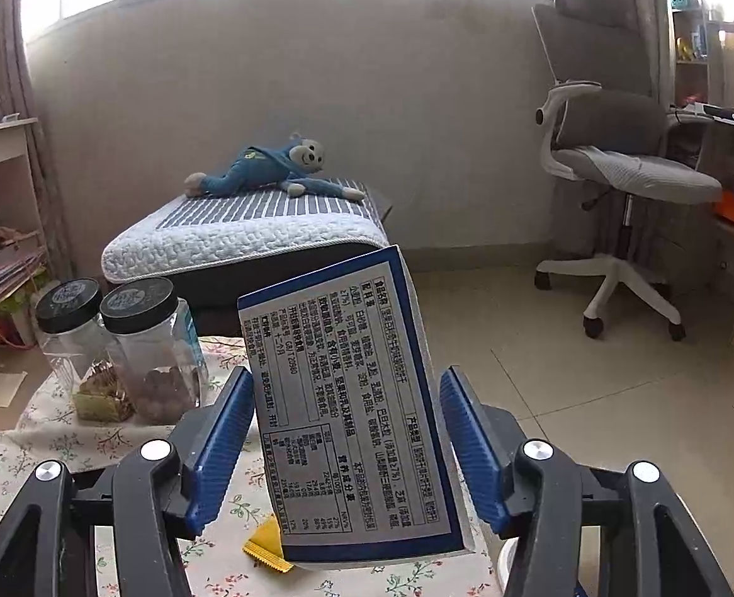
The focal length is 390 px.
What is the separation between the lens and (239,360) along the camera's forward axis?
0.51 meters

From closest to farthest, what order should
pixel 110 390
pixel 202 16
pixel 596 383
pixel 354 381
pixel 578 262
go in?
pixel 354 381 < pixel 110 390 < pixel 596 383 < pixel 202 16 < pixel 578 262

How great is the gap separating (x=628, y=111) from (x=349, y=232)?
3.500ft

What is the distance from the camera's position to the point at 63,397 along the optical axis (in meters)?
0.42

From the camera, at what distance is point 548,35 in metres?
0.94

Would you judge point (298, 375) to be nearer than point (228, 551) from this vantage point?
Yes

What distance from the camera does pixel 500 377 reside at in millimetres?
876

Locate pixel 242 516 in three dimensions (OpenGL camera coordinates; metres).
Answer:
(-0.114, -0.206, -0.311)

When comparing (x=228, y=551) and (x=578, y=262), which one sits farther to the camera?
(x=578, y=262)

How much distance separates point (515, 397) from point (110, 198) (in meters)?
1.38

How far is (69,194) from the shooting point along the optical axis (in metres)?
1.07

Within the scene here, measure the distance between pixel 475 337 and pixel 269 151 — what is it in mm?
728

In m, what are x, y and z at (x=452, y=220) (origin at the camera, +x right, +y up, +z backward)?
(0.302, 0.272, -1.334)

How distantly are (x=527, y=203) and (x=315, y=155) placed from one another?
83.7 cm

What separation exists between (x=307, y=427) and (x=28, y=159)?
146.8cm

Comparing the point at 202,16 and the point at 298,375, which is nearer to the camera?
the point at 298,375

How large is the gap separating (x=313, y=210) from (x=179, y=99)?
726 millimetres

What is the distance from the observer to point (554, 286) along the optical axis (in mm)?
1253

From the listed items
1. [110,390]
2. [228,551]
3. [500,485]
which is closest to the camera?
[500,485]

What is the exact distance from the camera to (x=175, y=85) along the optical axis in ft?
3.23

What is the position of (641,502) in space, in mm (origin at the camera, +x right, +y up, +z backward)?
(57, -42, -57)

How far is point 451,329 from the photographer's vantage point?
3.509 feet

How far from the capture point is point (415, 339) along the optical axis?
99mm
